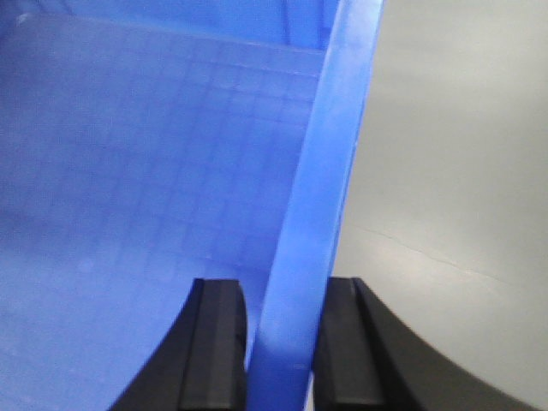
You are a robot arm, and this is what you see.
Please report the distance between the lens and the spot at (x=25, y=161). Approximately 12.6 inches.
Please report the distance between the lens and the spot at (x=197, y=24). Approximately 13.4 inches.
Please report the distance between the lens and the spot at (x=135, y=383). Approximately 3.0 inches.
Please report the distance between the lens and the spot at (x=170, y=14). Approximately 13.3 inches.
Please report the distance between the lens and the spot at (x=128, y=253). Approximately 11.1 inches.
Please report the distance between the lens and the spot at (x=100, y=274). Approximately 10.9 inches.
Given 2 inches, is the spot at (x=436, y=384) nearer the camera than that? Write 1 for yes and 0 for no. 0
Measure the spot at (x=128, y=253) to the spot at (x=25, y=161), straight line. Approximately 4.6 inches.
